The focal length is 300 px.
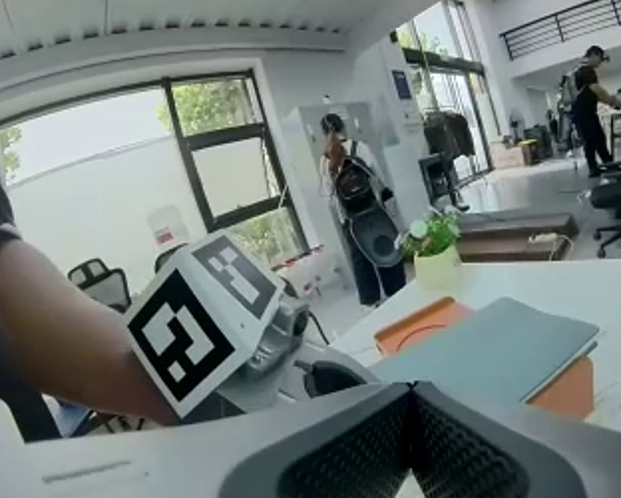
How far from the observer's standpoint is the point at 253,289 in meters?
0.189

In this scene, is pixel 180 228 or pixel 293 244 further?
pixel 293 244

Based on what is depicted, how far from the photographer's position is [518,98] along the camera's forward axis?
451.8 cm

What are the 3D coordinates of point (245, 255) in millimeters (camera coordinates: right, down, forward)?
(-44, 5, 215)

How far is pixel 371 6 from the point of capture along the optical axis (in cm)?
285.7

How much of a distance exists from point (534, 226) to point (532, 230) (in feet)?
0.141

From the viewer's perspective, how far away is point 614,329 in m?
0.262

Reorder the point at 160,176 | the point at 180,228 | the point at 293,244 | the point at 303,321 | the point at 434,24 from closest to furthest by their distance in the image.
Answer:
1. the point at 303,321
2. the point at 180,228
3. the point at 160,176
4. the point at 293,244
5. the point at 434,24

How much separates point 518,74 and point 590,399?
6.902 meters

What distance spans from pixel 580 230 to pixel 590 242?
30.9 centimetres

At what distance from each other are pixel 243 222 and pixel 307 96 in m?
1.546

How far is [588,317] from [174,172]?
3.255 m

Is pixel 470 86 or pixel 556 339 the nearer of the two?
pixel 556 339

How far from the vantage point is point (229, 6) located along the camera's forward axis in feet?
7.942

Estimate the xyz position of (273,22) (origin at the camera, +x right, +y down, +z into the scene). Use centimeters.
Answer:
(-54.0, -235.6, 287.0)

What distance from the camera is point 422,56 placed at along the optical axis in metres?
4.223

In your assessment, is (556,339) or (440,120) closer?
(556,339)

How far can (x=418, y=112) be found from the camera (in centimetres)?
406.6

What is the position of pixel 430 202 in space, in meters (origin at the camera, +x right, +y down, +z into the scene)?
(1.507, -0.609, 3.592)

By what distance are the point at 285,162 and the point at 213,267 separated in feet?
10.897

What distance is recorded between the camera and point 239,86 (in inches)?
127.10

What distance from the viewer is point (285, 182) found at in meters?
3.466

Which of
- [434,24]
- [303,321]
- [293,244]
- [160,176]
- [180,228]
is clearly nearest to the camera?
[303,321]
